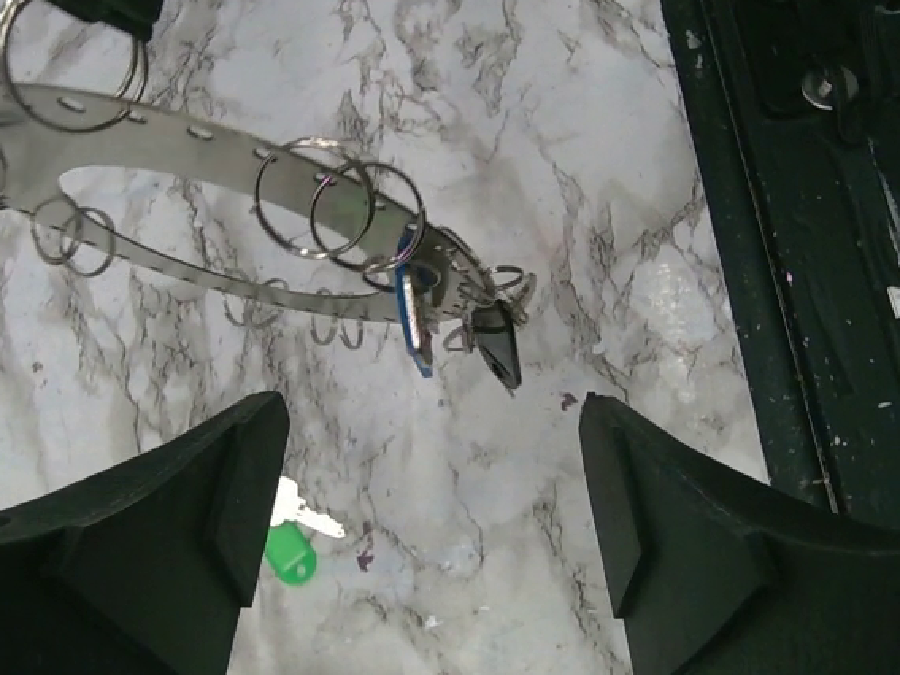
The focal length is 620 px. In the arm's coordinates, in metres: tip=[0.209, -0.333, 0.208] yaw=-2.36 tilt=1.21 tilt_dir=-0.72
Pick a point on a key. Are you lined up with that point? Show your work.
Key: pixel (291, 507)
Spot straight below the gripper: (513, 485)
Gap right in the image ~ -0.122 m
Gap up in the image ~ -0.010 m
Image right, in the arm's axes = (cos(yaw), sin(yaw)) = (cos(-2.36), sin(-2.36)) = (-0.710, -0.704)
Image up, in the arm's axes = (-sin(yaw), cos(yaw)) = (0.704, -0.710)
Move = gap right * image right + gap up * image up = -0.122 * (-0.710, -0.704) + (-0.010) * (0.704, -0.710) = (0.080, 0.093) m
Target = tip + move = (0.209, -0.333) + (0.080, 0.093) = (0.289, -0.240) m
Length of the move = sqrt(0.080**2 + 0.093**2) = 0.123 m
Lined up (within 0.02 m)? 0.123 >= 0.02, so no
